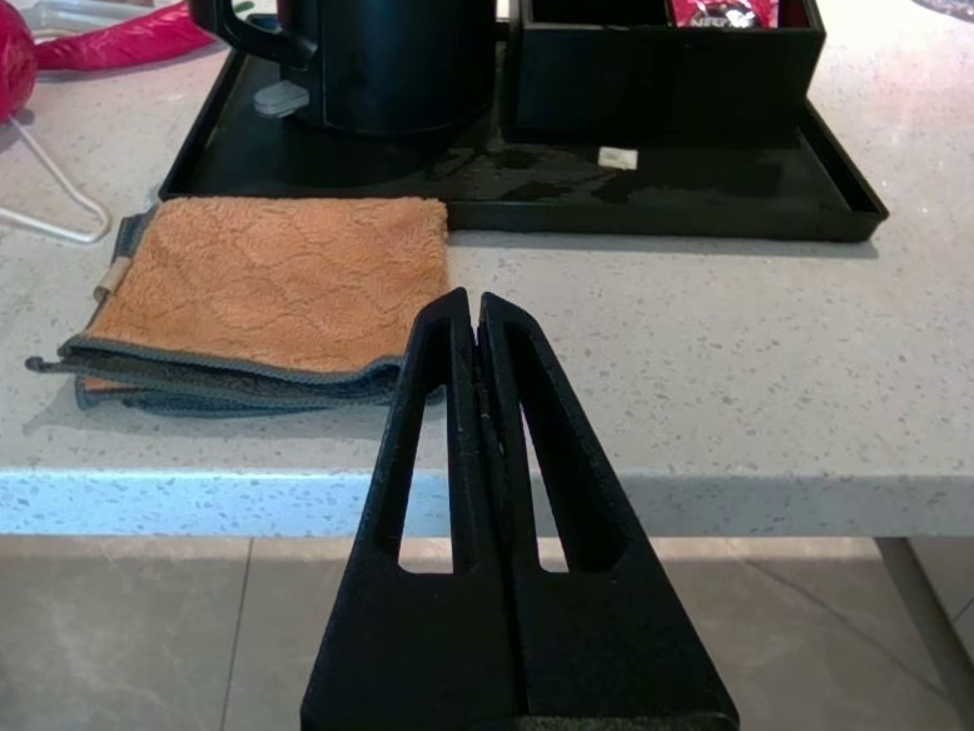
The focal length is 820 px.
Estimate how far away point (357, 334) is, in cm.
31.9
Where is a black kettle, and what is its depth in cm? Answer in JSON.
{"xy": [383, 41], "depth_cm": 43.8}
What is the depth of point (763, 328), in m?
0.359
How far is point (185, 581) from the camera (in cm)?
125.7
